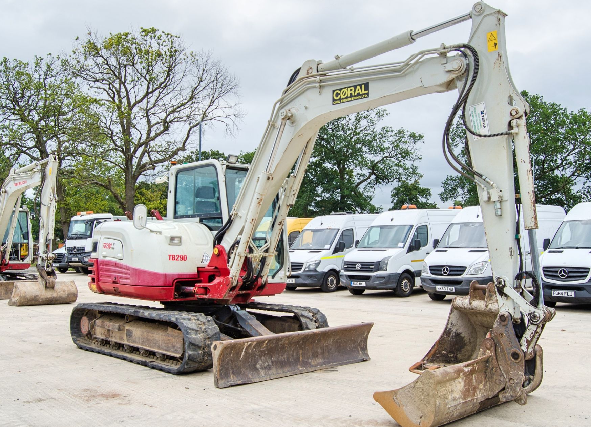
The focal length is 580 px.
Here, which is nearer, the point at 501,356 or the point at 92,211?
the point at 501,356

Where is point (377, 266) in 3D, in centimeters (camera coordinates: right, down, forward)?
(232, 151, 1654)

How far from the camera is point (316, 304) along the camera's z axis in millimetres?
15177

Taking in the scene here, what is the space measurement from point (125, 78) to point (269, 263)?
28528mm

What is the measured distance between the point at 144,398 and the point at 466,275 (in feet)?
33.2

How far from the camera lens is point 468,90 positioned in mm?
5692

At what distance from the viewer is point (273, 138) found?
294 inches

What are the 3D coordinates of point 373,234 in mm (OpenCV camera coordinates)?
(2420, 668, 18060)

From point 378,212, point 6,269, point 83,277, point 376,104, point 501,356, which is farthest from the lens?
point 378,212

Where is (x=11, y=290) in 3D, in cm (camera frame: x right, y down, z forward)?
(-792, 214, 1636)

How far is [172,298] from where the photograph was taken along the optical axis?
7.80 metres

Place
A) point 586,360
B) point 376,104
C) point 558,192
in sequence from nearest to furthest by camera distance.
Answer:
point 376,104
point 586,360
point 558,192

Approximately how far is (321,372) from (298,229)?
16646 mm

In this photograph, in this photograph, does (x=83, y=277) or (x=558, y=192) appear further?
(x=558, y=192)

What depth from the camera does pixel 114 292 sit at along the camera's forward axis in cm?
855

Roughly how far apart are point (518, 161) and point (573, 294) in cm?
864

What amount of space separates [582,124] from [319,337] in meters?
33.3

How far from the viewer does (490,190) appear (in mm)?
5540

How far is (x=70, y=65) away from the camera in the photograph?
33217 millimetres

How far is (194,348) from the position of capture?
22.7 feet

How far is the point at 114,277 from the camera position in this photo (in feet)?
27.6

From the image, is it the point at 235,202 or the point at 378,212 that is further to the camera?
the point at 378,212

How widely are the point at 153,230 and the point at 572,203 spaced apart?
32.8m
